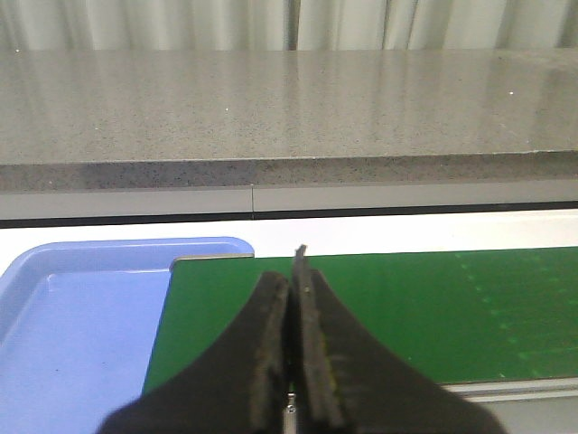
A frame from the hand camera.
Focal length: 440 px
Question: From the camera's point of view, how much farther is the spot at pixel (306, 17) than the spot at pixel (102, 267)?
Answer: 24.5 in behind.

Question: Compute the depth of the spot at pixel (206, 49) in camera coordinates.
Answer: The depth is 45.5 in.

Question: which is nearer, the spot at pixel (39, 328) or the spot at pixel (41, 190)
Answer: The spot at pixel (39, 328), by the look of it.

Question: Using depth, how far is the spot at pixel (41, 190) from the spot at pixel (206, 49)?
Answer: Estimated: 27.7 in.

